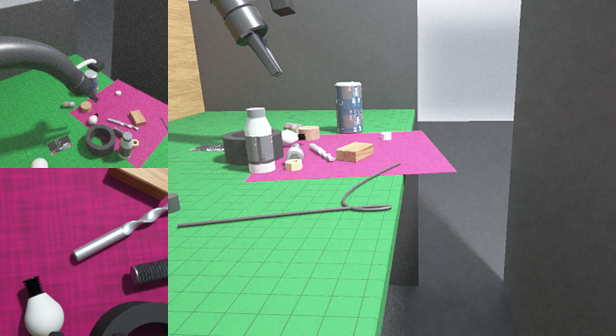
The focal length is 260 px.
am i right that the spot at (151, 228) is further from camera than the bulb at (41, 310)
Format: JSON
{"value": true}

In three-dimensional space, how far apart are the spot at (151, 228) and the bulb at (41, 310), in m? Format: JSON
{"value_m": 0.149}

How far back from the lens is the spot at (156, 174), in m? Format: JSON
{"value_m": 0.278}

Guess how far the spot at (81, 175) is from the lens. Use m. Format: JSON
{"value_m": 0.290}

Under 0.56 m from the camera, the spot at (100, 249)? Format: JSON
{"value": true}

